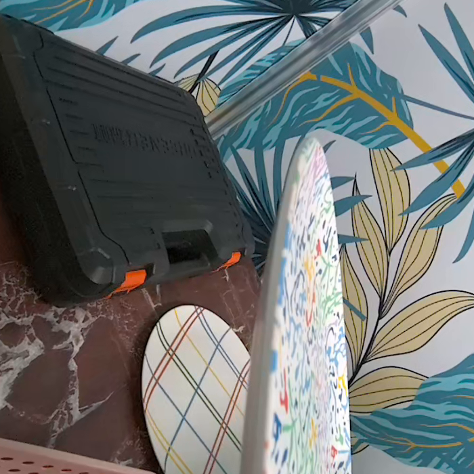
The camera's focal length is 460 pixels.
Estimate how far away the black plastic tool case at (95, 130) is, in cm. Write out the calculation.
True span ≈ 27.2 cm
Edge pixels: (63, 40), (151, 283)
Span in pixels = √((151 − 63)² + (283 − 40)²) = 258 px
Depth = focal length × true span ÷ span in pixels = 460 × 27.2 ÷ 258 = 48.5 cm
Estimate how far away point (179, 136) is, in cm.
64.8
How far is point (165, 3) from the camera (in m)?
0.569
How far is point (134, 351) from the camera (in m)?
0.522
